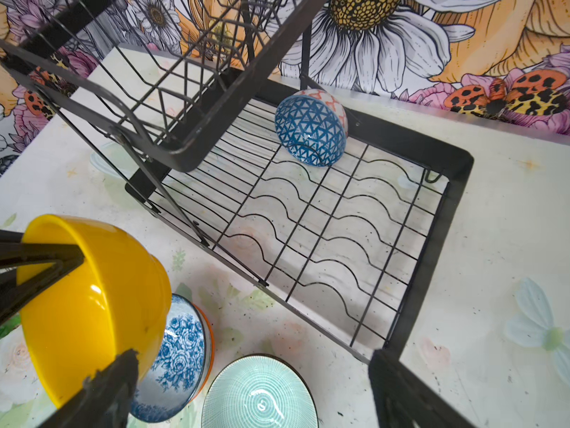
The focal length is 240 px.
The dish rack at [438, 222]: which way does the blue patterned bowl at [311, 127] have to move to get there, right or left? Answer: right
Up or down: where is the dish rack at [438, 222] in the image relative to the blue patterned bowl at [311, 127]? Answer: down
